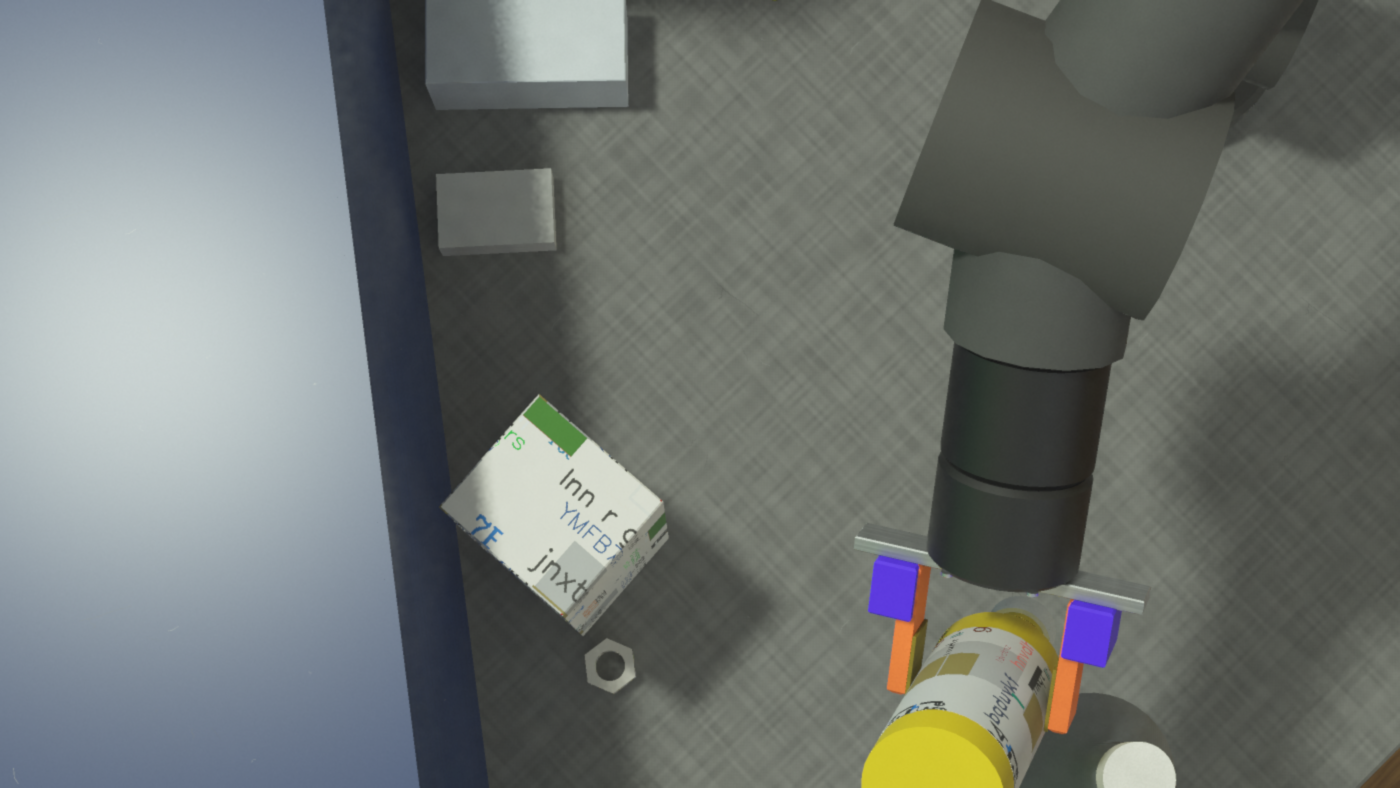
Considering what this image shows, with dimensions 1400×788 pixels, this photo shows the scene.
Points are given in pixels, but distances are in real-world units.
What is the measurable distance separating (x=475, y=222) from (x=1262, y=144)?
0.443 m

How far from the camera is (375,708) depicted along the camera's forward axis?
3.137ft

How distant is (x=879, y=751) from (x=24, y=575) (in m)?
0.362

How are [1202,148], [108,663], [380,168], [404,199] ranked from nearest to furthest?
[1202,148] < [108,663] < [380,168] < [404,199]

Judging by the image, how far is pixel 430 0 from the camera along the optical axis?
1.269 meters

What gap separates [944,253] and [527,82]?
25.0 centimetres

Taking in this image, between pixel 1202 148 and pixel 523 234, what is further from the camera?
pixel 523 234

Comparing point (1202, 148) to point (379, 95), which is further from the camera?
point (379, 95)

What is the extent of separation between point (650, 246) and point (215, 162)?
35.9 cm

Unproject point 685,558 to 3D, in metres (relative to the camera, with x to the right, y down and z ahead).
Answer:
(-0.008, 0.090, 1.276)

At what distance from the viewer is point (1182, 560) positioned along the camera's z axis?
1.276m

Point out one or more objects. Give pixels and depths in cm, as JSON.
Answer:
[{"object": "nut", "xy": [601, 650], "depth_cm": 125.5}, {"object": "block", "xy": [526, 53], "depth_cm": 126.5}]

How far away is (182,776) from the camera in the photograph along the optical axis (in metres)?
0.952

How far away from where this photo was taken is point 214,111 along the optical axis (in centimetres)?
99.4

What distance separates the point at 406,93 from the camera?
1316 millimetres

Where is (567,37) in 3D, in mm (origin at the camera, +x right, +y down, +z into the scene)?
(-72, -193, 1266)

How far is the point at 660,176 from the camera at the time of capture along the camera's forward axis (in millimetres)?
1309

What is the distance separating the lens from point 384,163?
1.167m
